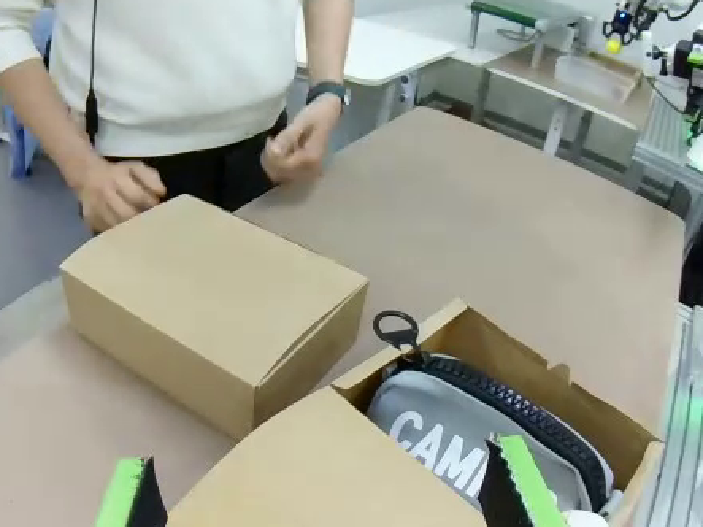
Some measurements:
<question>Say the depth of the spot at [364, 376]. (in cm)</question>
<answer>The depth is 46.4 centimeters.</answer>
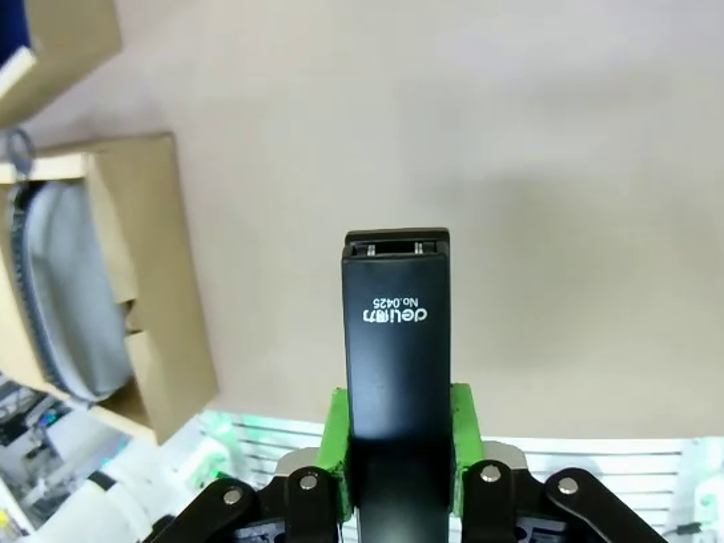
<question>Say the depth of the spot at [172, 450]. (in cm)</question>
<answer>The depth is 63.5 centimeters.</answer>
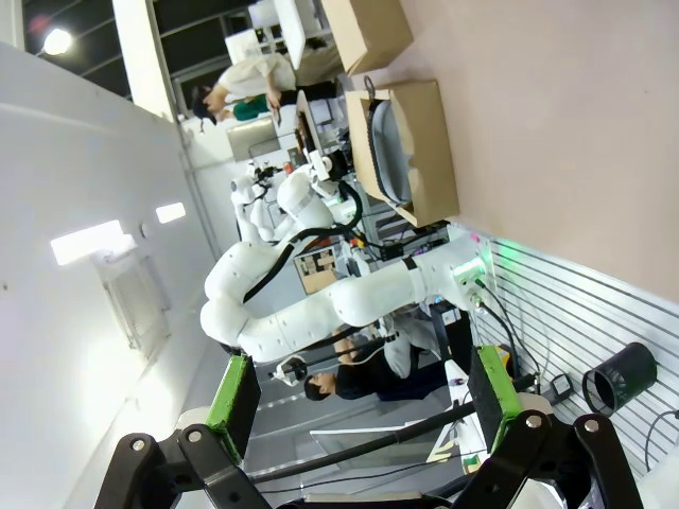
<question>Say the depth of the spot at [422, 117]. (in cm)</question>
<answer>The depth is 58.2 centimeters.</answer>
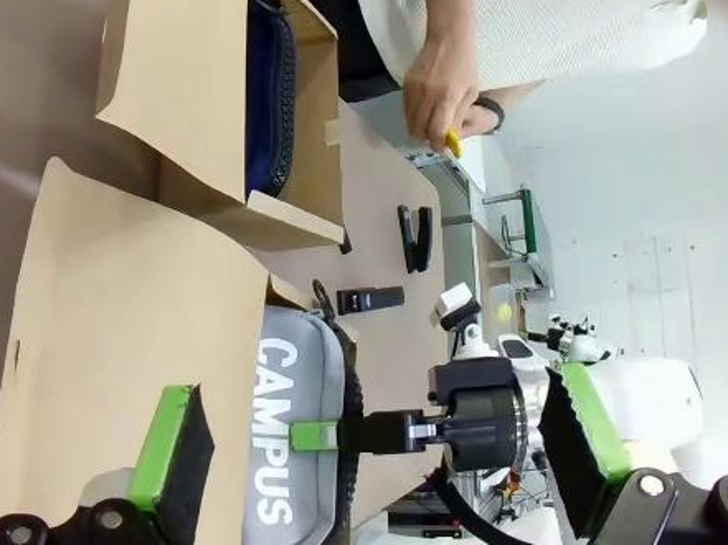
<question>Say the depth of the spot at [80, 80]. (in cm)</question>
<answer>The depth is 39.6 centimeters.</answer>
